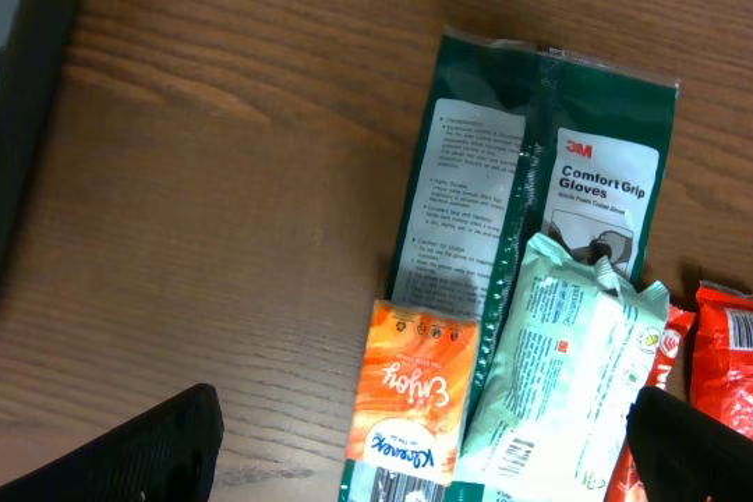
<question>What horizontal direction in the frame should the pale green wipes packet at [583, 326] be shifted so that it lines up with the gripper?
1: right
2: left</question>
<answer>2</answer>
<question>In the picture, does the path from the orange tissue packet at [410, 406] to the pale green wipes packet at [583, 326] go down or up?
1: up
2: down</question>
<answer>1</answer>
<question>To end up at the pale green wipes packet at [583, 326], should the orange tissue packet at [410, 406] be nudged left or right?
1: left
2: right</question>
<answer>2</answer>
